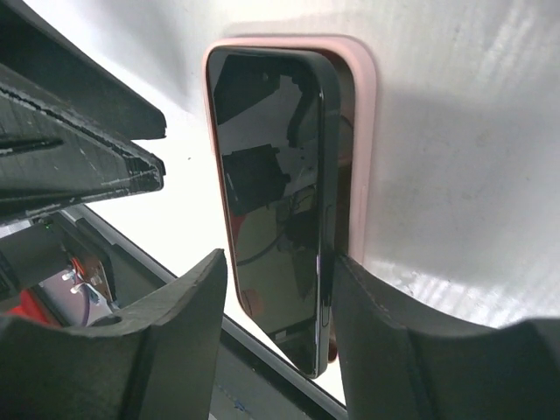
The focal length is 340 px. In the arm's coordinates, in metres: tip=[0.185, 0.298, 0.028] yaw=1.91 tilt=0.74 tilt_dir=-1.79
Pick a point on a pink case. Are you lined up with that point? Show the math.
Pink case: pixel (359, 131)
Where the gripper would land if lowered vertically: (277, 254)
Error right in the image ~ 0.026 m
Error up in the image ~ 0.056 m
Image right, in the arm's axes = (cos(yaw), sin(yaw)) = (cos(1.91), sin(1.91)) = (-0.333, 0.943)
Image up, in the arm's axes = (-sin(yaw), cos(yaw)) = (-0.943, -0.333)
Move = error right * image right + error up * image up = 0.026 * (-0.333, 0.943) + 0.056 * (-0.943, -0.333) = (-0.061, 0.006) m
Target = tip + move = (0.185, 0.298) + (-0.061, 0.006) = (0.124, 0.304) m
Length of the move = sqrt((-0.061)**2 + 0.006**2) = 0.061 m
Lined up (within 0.02 m)? 0.061 >= 0.02, so no
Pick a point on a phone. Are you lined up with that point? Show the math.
Phone: pixel (271, 201)
Where the gripper would land if lowered vertically: (277, 254)
Error right in the image ~ -0.003 m
Error up in the image ~ 0.025 m
Image right, in the arm's axes = (cos(yaw), sin(yaw)) = (cos(1.91), sin(1.91)) = (-0.333, 0.943)
Image up, in the arm's axes = (-sin(yaw), cos(yaw)) = (-0.943, -0.333)
Move = error right * image right + error up * image up = -0.003 * (-0.333, 0.943) + 0.025 * (-0.943, -0.333) = (-0.023, -0.011) m
Target = tip + move = (0.185, 0.298) + (-0.023, -0.011) = (0.162, 0.287) m
Length of the move = sqrt((-0.023)**2 + (-0.011)**2) = 0.025 m
Lined up (within 0.02 m)? 0.025 >= 0.02, so no
